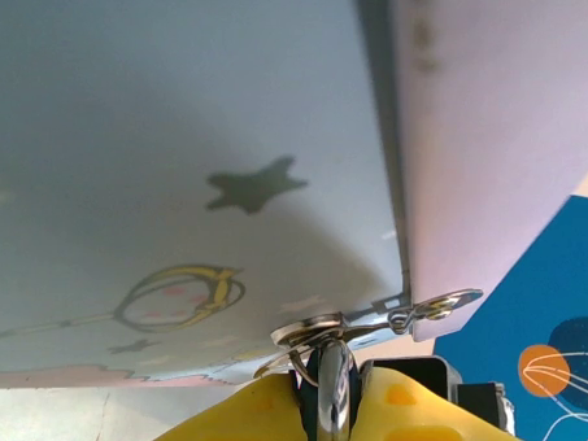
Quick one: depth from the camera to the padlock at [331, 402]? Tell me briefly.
0.073 meters, roughly.
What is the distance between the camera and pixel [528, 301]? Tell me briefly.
Estimated at 0.636 meters.
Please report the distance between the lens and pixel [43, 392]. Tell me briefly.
Maybe 0.173 meters.
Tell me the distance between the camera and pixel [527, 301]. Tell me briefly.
It's about 0.636 meters away.
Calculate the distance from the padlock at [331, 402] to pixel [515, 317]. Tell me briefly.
approx 0.635 meters
